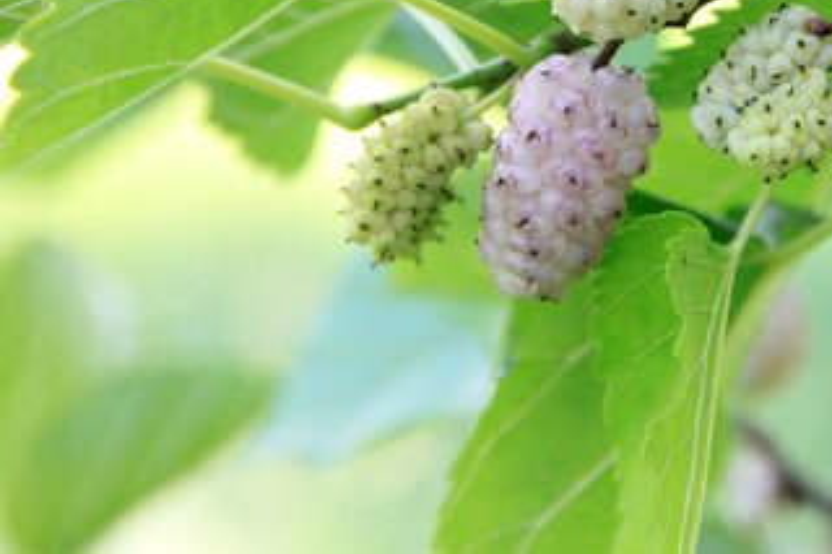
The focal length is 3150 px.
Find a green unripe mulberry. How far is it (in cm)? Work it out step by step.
Pixel: (412, 172)
Endpoints: (367, 245), (461, 94)
Size in the image = √((461 - 367)² + (245 - 94)²) = 178 px
Real size ≈ 1.8 cm
Distance = focal length · real size / size in the image = 3150 · 1.8 / 178 = 31.9 cm
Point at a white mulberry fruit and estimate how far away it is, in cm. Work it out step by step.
Pixel: (562, 172)
Endpoints: (516, 295), (607, 66)
Size in the image = √((607 - 516)² + (295 - 66)²) = 246 px
Real size ≈ 2.4 cm
Distance = focal length · real size / size in the image = 3150 · 2.4 / 246 = 30.7 cm
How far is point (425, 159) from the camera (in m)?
0.32
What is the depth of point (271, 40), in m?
0.36
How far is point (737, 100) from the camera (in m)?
0.30
